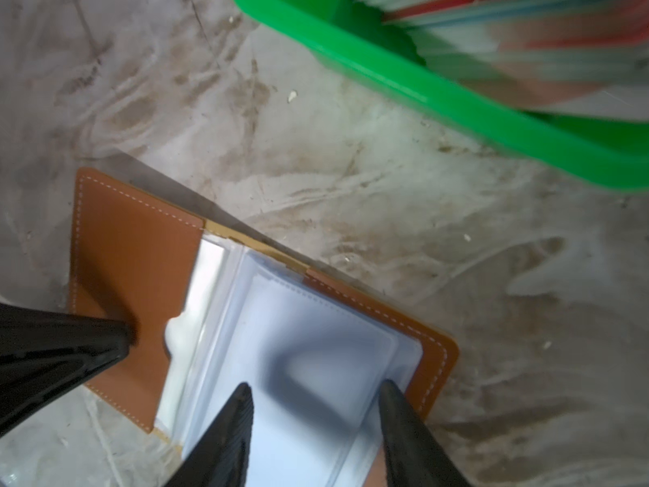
To get the green tray near (x=481, y=118) out of the picture by the longest sideways route, do I slide it right or left?
[A] left
[B] right
A
In the camera's view, which direction should the gripper travel to reach the credit cards near (x=565, y=54), right or left?
[A] left
[B] right
B
